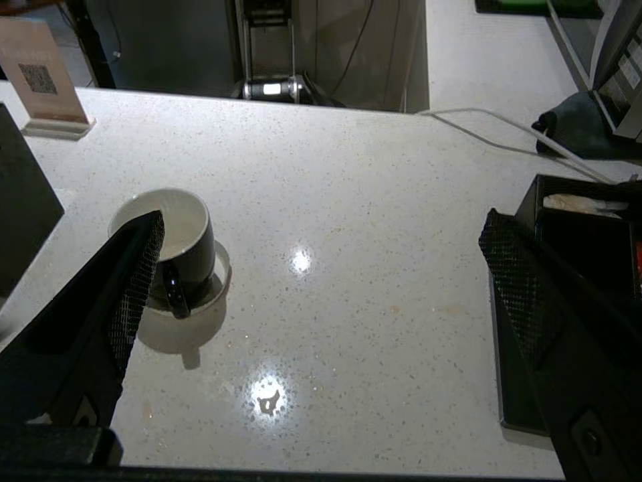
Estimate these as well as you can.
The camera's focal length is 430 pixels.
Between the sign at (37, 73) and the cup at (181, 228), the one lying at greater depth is the sign.
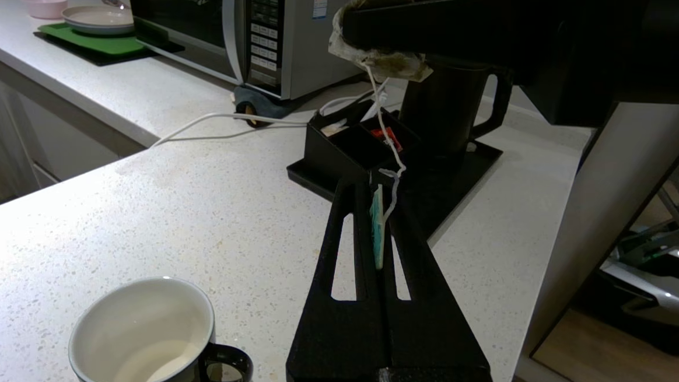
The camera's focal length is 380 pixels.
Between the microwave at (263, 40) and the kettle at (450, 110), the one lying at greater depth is the microwave.
